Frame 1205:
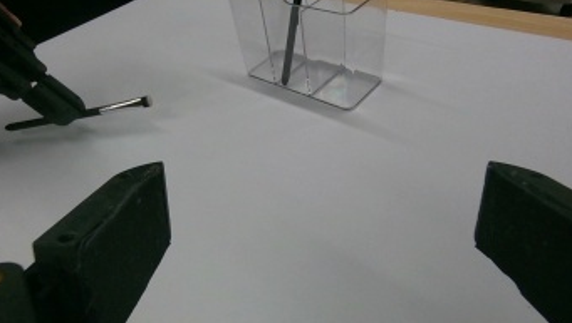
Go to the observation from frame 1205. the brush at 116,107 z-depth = 0.329 meters
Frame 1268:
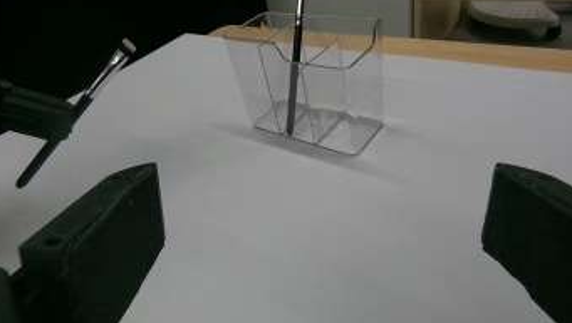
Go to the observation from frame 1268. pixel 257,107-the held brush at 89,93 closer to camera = the held brush at 89,93
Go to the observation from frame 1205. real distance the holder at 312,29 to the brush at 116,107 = 0.189 meters
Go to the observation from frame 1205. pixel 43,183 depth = 0.297 meters
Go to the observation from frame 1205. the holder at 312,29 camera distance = 0.275 meters
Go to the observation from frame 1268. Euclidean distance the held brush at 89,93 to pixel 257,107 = 0.152 meters
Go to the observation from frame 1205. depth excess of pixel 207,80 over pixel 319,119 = 0.068 meters
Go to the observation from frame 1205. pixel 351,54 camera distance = 0.272 meters
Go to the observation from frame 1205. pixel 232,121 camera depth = 0.323 meters
